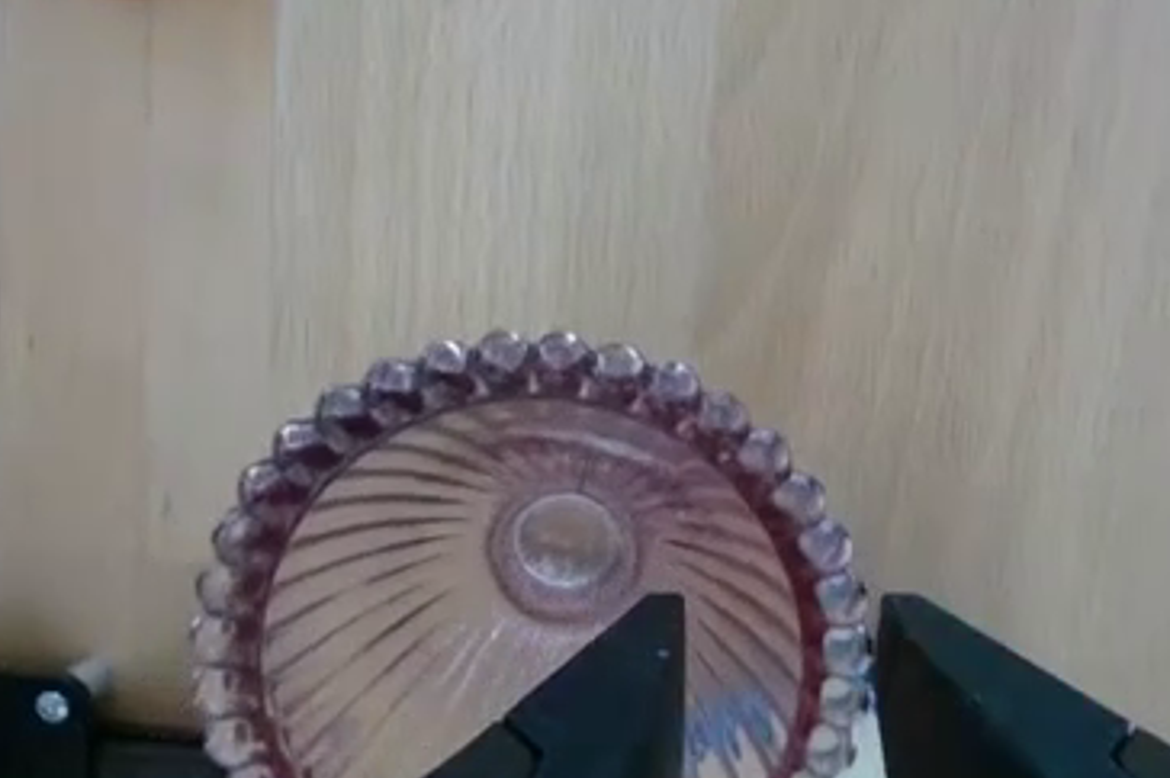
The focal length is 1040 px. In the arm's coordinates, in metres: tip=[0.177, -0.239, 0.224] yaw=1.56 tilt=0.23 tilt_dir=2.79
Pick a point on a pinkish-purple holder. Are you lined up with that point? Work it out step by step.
Pinkish-purple holder: at (560, 541)
Where the gripper would land: (761, 608)
Gap right in the picture ≈ -0.023 m
Gap up in the picture ≈ 0.007 m
Picture right, in the arm's axes = (cos(yaw), sin(yaw)) = (cos(1.56), sin(1.56)) = (0.011, 1.000)
Picture up, in the arm's axes = (-sin(yaw), cos(yaw)) = (-1.000, 0.011)
Move = gap right × picture right + gap up × picture up = -0.023 × (0.011, 1.000) + 0.007 × (-1.000, 0.011) = (-0.007, -0.023) m
Target = tip + move = (0.177, -0.239) + (-0.007, -0.023) = (0.170, -0.262) m
Length of the move = √((-0.007)² + (-0.023)²) = 0.024 m
Lined up (within 0.02 m)? 0.024 ≥ 0.02, so no
